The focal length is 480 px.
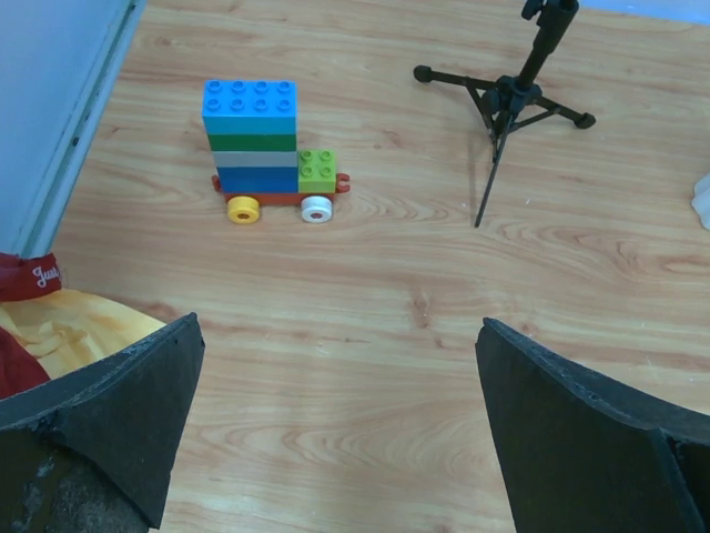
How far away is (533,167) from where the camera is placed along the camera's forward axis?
48.6 centimetres

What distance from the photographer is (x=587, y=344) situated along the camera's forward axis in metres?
0.413

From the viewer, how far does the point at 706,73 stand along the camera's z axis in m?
0.565

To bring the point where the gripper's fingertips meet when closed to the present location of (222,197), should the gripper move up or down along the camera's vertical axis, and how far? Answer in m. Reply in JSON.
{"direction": "up", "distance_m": 0.083}

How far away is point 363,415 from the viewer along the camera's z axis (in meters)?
0.372

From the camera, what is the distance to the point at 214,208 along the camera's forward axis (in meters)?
0.433

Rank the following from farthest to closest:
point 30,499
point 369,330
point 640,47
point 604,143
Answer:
point 640,47, point 604,143, point 369,330, point 30,499

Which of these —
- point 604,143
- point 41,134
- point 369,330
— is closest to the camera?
point 369,330

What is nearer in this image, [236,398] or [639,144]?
[236,398]

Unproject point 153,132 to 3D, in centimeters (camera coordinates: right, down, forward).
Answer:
(-19.6, -13.0, 46.0)

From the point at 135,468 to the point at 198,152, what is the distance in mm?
401

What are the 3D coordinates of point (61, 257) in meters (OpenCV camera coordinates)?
(-0.251, -0.008, 0.401)

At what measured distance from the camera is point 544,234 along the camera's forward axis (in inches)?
17.90

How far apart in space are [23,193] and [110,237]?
118 mm

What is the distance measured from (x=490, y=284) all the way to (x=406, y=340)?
94 mm

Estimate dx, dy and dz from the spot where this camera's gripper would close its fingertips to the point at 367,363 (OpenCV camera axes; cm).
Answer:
(1.5, 6.0, 24.0)

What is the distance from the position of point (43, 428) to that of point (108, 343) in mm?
267

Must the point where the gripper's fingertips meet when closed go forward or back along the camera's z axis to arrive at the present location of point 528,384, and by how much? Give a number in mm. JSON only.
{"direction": "back", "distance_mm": 40}

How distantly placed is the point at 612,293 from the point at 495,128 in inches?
7.45

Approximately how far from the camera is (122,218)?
1.380 ft

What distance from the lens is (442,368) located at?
1.291 ft

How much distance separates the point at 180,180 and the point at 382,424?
11.11 inches

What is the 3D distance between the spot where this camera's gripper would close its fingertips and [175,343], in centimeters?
4.9

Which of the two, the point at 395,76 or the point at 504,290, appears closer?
the point at 504,290

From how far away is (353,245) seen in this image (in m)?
0.431

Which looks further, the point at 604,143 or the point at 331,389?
the point at 604,143

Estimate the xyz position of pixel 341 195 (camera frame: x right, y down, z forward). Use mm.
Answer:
(-13, -66, 451)
